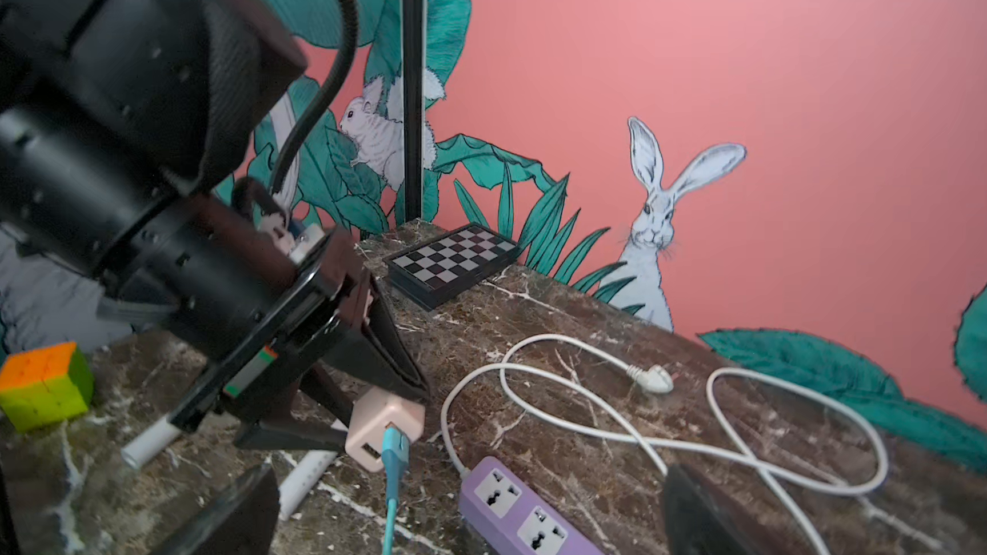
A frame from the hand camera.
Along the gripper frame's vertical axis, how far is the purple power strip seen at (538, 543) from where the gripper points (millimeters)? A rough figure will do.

Down by 259 mm.

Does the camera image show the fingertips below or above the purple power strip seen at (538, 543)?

Above.

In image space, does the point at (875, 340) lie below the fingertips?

No.

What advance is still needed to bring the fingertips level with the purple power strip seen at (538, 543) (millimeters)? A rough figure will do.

133 mm.

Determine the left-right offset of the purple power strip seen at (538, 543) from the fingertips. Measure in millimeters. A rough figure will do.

Right by 60 mm.

